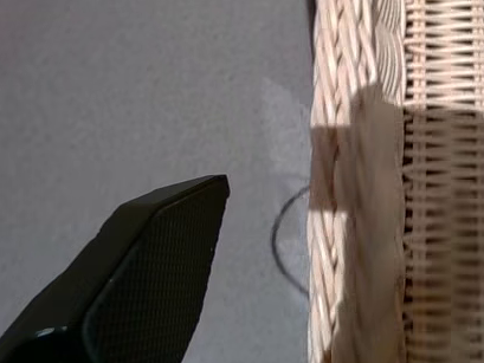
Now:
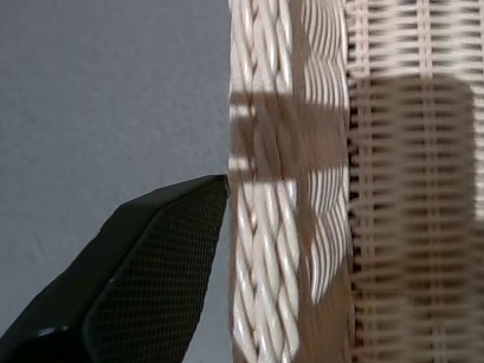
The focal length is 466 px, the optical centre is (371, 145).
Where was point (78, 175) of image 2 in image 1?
[114, 164]
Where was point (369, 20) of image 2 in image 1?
[424, 4]
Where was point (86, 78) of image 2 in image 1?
[129, 72]
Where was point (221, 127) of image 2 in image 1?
[256, 127]
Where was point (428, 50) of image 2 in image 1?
[478, 33]
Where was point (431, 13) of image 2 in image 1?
[482, 0]
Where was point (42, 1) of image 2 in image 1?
out of view
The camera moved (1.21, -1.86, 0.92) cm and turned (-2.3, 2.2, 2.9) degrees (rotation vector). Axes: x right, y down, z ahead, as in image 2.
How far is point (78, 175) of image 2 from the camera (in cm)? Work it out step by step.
Match in image 1: (114, 164)
Lens distortion: small
With the camera's turn undone = (114, 164) rotated by (2.3, -2.2, -2.9) degrees = (91, 159)
Shift in y = 159 - 175 = -16 px
Pixels from centre = 159 - 145 = 14 px
Depth = (focal length * move down - pixels from centre * move ahead) / shift = (466 * (-1.86) - 14 * 0.92) / (-16) = (-866.76 - 12.88) / (-16) = -879.64 / (-16) = 55.0 cm
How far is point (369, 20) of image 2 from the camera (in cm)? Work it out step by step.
Match in image 1: (424, 4)
Lens distortion: small
With the camera's turn undone = (424, 4) rotated by (2.3, -2.2, -2.9) degrees = (399, -18)
Shift in y = -18 - 20 = -38 px
Pixels from centre = -18 - 145 = -163 px
Depth = (focal length * move down - pixels from centre * move ahead) / shift = (466 * (-1.86) - (-163) * 0.92) / (-38) = (-866.76 - (-149.96)) / (-38) = -716.8 / (-38) = 18.9 cm
